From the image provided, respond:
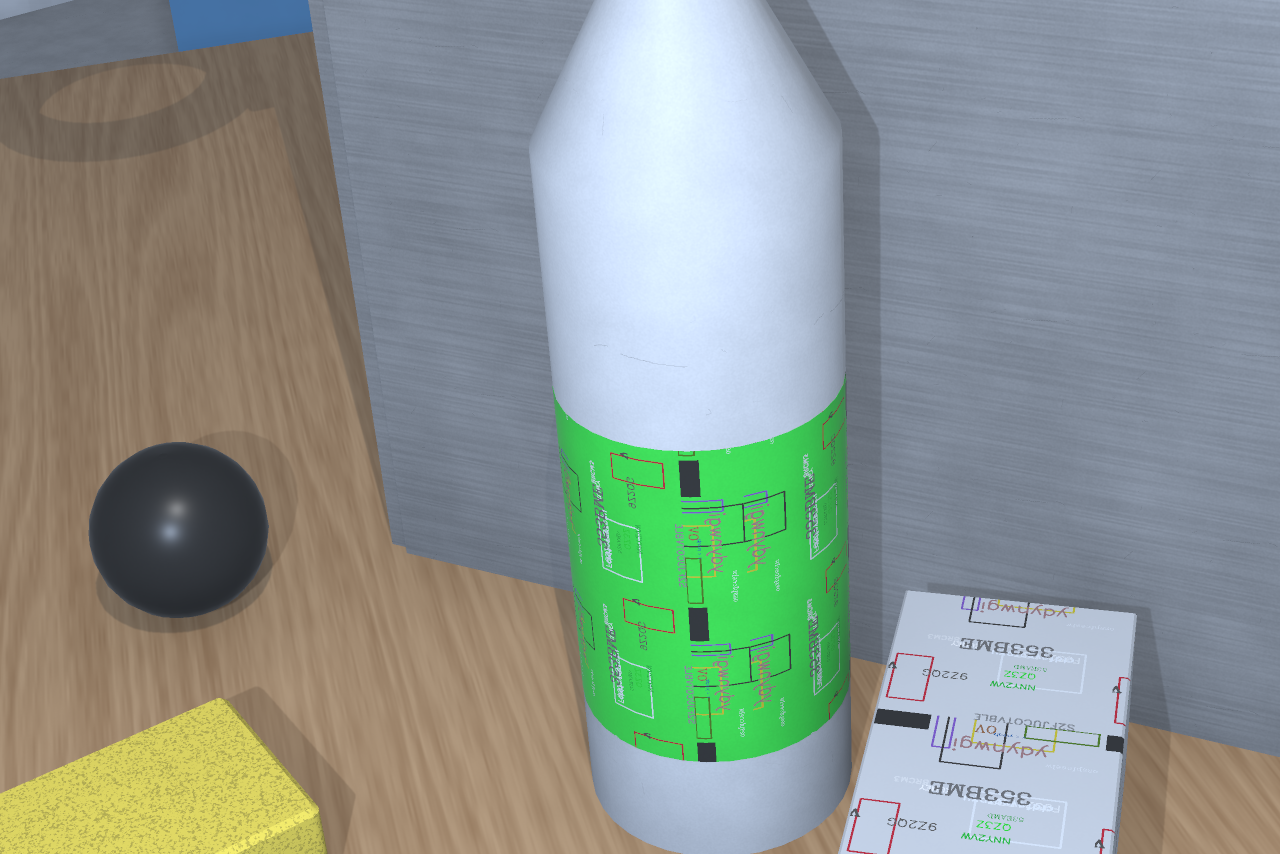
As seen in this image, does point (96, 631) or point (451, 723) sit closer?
point (451, 723)

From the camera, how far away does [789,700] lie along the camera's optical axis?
25.43 inches

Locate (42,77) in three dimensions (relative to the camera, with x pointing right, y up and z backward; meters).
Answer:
(-0.370, 0.216, -1.293)

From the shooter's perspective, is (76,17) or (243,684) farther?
(76,17)

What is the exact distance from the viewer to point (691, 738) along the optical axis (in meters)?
0.647

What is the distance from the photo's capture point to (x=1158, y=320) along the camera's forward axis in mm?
632

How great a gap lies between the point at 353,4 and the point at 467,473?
185 millimetres

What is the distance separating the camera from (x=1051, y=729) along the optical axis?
612 mm

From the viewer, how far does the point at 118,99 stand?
4.113 ft

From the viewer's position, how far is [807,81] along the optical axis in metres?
0.571

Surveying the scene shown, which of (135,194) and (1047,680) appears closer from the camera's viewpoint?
(1047,680)

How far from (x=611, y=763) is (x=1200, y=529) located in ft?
0.664

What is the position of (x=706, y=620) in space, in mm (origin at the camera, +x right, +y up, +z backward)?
(20, -58, -622)

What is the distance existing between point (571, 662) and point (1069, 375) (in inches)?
8.57

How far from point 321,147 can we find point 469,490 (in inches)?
17.07

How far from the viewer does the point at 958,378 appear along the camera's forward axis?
0.674 m

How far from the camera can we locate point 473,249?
735 mm
